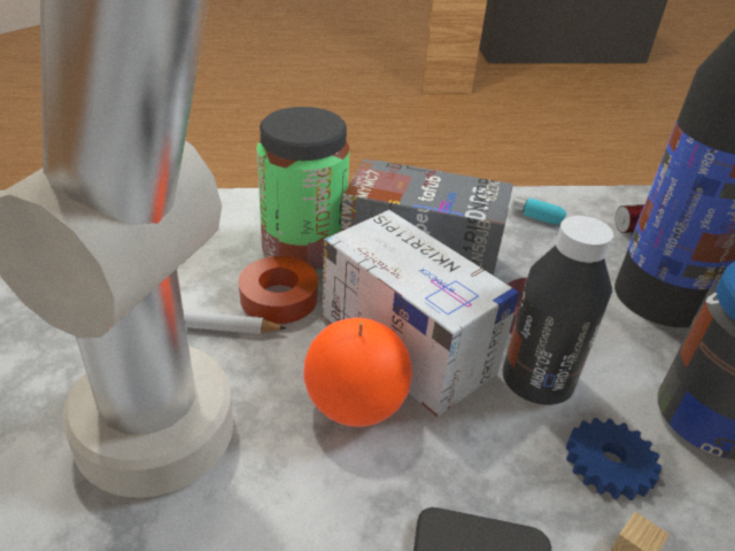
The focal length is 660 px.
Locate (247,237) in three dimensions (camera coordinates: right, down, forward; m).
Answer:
(-0.110, -0.035, 0.597)

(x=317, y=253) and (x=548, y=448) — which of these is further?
(x=317, y=253)

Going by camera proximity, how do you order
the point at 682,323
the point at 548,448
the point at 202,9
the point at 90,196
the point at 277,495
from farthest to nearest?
the point at 682,323 → the point at 548,448 → the point at 277,495 → the point at 90,196 → the point at 202,9

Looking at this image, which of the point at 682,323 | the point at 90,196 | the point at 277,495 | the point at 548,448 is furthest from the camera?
the point at 682,323

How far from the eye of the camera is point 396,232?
478 millimetres

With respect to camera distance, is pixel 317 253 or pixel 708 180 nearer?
pixel 708 180

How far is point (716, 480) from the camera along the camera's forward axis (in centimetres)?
42.5

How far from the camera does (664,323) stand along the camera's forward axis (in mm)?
535

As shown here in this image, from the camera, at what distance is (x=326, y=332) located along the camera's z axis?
1.377 feet

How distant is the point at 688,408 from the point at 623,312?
0.418ft

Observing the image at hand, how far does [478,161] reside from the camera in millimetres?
2205

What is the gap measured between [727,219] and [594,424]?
0.564 feet

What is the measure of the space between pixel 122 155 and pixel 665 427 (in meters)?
0.39

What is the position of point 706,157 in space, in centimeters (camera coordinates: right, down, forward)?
(22.6, -7.9, 45.5)

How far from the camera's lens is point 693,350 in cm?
42.1

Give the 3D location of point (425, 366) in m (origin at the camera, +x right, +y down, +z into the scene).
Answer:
(0.038, 0.060, 0.434)

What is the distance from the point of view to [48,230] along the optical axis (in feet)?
0.89

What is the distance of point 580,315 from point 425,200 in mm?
161

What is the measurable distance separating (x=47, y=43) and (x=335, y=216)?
0.32 m

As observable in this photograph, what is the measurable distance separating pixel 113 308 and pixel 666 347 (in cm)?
41.5

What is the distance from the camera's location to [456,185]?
1.773 feet

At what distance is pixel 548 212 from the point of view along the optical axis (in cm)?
63.3
